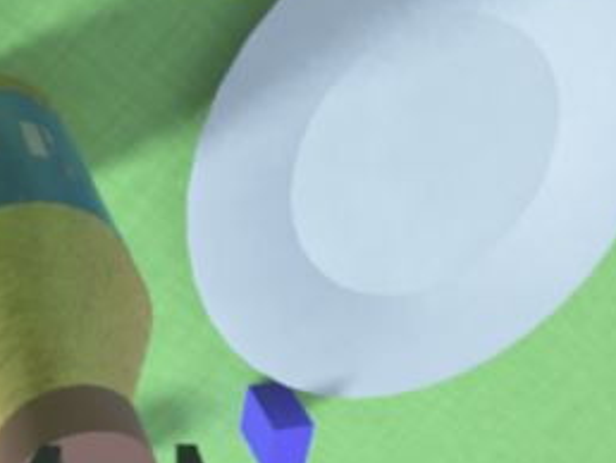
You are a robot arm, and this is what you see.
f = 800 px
distance between the point at (122, 70) and the plate near (430, 142) (metres): 0.139
farther object (the bottle near (27, 299) | the plate near (430, 142)): plate
nearer of the point at (562, 223) and the point at (3, 122): point at (3, 122)
the point at (290, 103)-the point at (395, 292) closer to camera: point at (290, 103)
camera-to-point at (273, 399) distance (metres): 0.373
